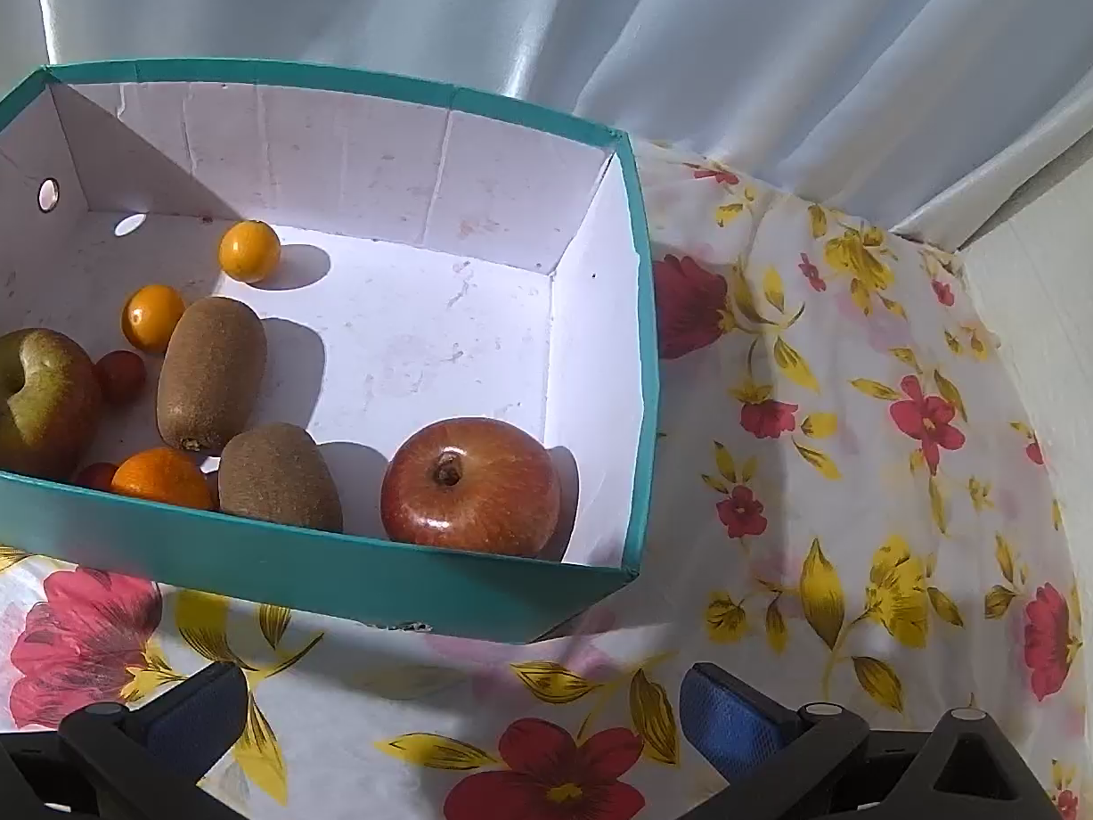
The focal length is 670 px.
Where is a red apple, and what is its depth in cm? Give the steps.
Position in the image: (469, 484)
Opposite edges: (385, 473), (559, 493)
Span in pixels = sqrt((559 - 385)^2 + (493 - 473)^2) = 175 px
Physical span: about 6.6 cm
Depth = focal length * physical span / span in pixels = 670 * 6.6 / 175 = 25.3 cm
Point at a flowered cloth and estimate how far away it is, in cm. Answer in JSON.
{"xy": [855, 520], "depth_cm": 33.0}
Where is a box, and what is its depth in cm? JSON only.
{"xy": [464, 263], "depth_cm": 34.1}
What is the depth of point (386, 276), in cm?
32.9
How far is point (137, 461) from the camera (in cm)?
23.3
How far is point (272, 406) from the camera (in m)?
0.29
